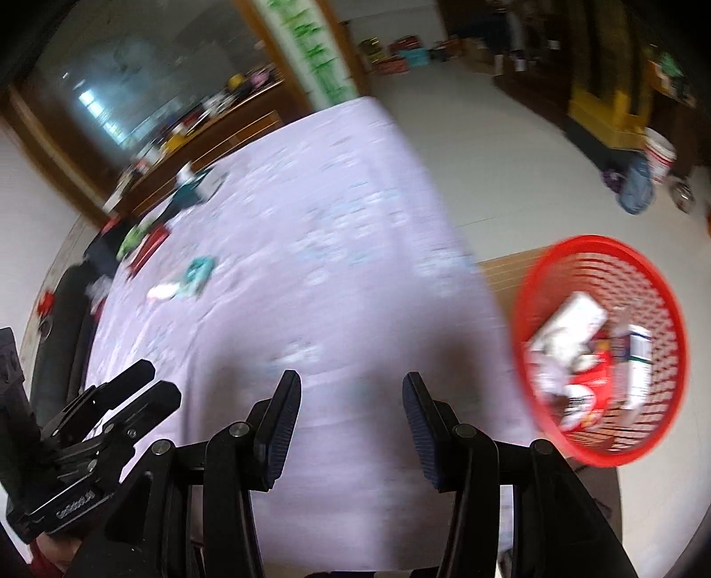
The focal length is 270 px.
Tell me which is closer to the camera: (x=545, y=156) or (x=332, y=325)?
(x=332, y=325)

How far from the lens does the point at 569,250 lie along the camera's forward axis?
7.48 inches

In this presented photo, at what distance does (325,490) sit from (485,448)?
18.0 centimetres

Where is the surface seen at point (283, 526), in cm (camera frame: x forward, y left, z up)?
(18.3, 6.1, -19.9)

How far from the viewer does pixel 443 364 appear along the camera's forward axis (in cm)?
21.3

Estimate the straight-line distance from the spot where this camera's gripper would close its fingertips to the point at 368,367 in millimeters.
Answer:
111

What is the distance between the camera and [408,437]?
7.65 inches

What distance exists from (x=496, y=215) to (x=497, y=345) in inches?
48.70

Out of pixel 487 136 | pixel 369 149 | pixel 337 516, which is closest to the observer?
pixel 337 516

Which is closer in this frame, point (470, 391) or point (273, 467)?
point (273, 467)

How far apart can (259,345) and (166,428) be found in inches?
7.69

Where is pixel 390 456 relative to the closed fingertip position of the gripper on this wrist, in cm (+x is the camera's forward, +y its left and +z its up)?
(6.3, -3.0, -8.2)

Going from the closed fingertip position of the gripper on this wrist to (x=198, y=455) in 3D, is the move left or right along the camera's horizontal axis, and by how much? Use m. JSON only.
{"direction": "left", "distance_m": 0.047}

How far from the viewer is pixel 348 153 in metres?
0.435

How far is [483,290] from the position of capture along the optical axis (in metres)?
0.234

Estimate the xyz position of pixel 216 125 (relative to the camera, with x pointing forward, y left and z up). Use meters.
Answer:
(0.858, 0.566, 0.765)

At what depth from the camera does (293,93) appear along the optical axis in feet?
2.773

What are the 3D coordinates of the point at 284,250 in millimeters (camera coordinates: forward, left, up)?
(360, 91, 78)

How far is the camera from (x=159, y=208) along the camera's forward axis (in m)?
0.731

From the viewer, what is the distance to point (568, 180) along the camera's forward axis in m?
1.099

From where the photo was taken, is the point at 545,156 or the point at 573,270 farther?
the point at 545,156

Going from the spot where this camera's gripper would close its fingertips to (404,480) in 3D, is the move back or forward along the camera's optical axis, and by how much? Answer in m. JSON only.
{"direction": "forward", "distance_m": 0.048}

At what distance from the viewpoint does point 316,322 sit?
0.930 feet

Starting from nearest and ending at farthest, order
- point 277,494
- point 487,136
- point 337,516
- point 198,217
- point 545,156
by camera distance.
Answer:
point 337,516, point 277,494, point 198,217, point 545,156, point 487,136

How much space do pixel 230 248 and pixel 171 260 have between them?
206mm

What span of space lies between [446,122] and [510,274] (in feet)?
6.534

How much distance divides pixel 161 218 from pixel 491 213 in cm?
138.9
